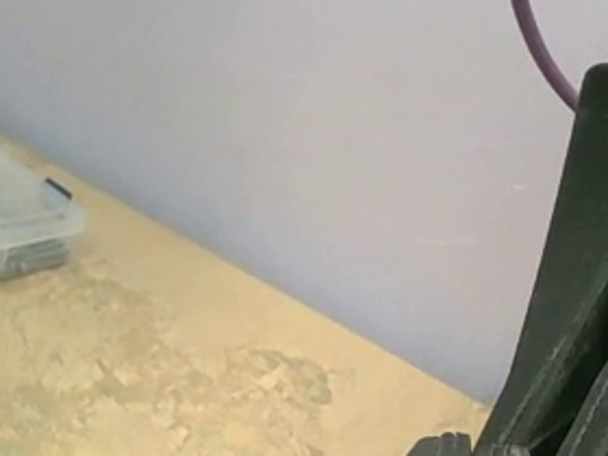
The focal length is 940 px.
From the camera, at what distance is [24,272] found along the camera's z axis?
2.414ft

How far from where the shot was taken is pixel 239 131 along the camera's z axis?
0.858 m

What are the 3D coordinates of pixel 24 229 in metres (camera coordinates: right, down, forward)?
(-0.188, 0.003, 0.715)

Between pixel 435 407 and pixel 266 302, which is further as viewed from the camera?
pixel 266 302

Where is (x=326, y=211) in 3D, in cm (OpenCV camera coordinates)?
(2.3, -1.4, 84.0)

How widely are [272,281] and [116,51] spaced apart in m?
0.241

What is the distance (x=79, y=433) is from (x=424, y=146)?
35.1 centimetres

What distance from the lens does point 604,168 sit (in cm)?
19.7

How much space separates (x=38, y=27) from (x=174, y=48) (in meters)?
0.138

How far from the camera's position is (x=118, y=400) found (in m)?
0.646

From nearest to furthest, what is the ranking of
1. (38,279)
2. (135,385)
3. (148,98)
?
(135,385), (38,279), (148,98)

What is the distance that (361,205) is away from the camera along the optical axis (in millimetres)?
824

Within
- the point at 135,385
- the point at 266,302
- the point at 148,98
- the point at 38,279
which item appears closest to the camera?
the point at 135,385

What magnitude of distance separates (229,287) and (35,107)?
0.907 ft

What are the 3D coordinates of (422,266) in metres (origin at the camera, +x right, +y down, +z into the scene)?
(0.104, 0.033, 0.813)

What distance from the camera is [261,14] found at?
81.8cm

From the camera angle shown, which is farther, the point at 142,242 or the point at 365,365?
the point at 142,242

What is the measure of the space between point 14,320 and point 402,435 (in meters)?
0.282

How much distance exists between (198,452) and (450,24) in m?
0.376

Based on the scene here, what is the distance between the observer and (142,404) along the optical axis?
2.124 feet

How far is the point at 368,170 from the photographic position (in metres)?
0.811

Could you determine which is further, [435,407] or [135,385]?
[435,407]

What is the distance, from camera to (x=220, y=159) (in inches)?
34.43
